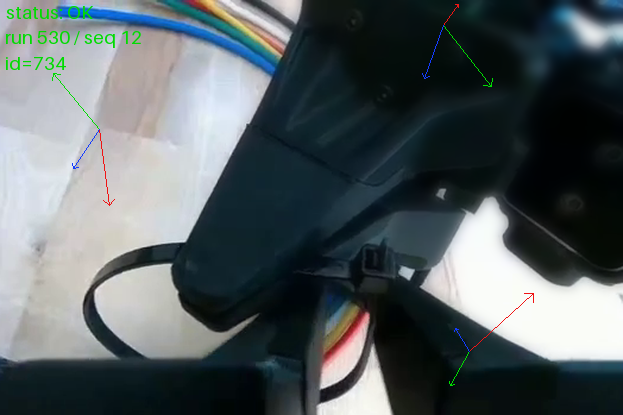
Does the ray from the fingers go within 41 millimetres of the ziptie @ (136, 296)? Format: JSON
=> {"estimate": false}
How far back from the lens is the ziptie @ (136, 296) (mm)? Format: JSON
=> {"estimate_mm": 152}
